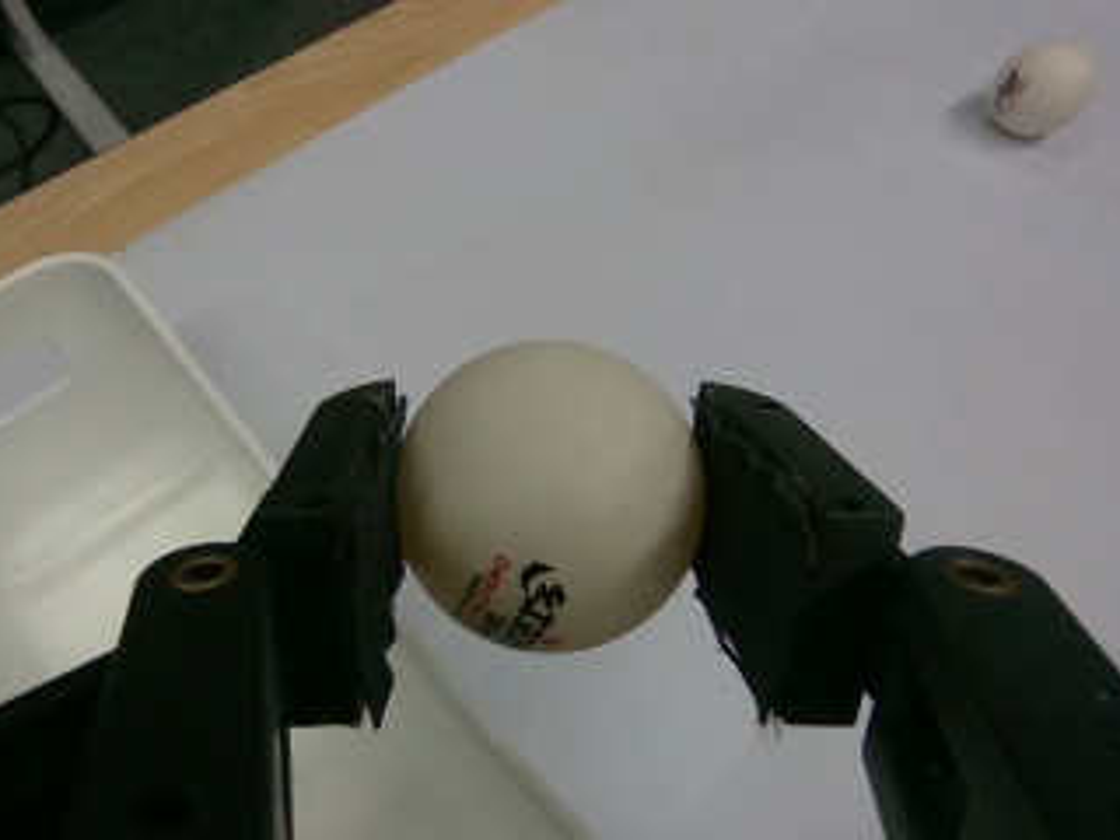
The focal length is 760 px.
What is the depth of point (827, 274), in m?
0.324
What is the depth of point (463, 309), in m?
0.323
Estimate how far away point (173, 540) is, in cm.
27.3
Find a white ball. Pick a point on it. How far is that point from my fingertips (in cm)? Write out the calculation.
Where the fingertips would meet: pixel (540, 471), depth ≈ 11.4 cm
White ball: pixel (1051, 75), depth ≈ 33.3 cm
Ahead = object depth - fingertip depth = 33.3 - 11.4 = 21.9 cm
Right of the fingertips ≈ 24.4 cm
Down from the fingertips ≈ -16.0 cm
Straight-line distance = sqrt(ahead^2 + right^2 + down^2) = sqrt(21.9^2 + 24.4^2 + (-16.0)^2) = 36.5 cm
